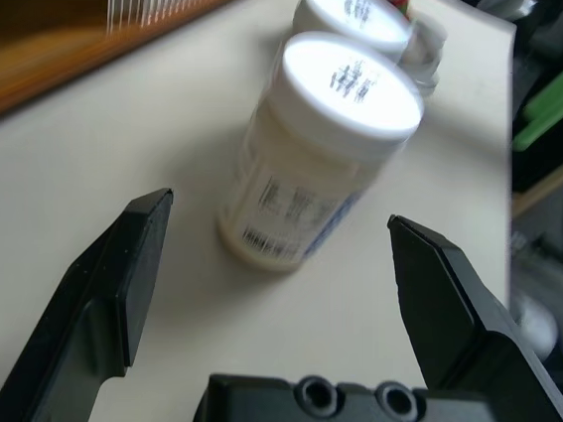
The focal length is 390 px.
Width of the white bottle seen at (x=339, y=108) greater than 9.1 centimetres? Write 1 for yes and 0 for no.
0
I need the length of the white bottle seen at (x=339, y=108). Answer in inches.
I make the white bottle seen at (x=339, y=108) about 4.1 inches.
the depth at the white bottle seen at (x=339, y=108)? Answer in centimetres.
13.0 centimetres, roughly.
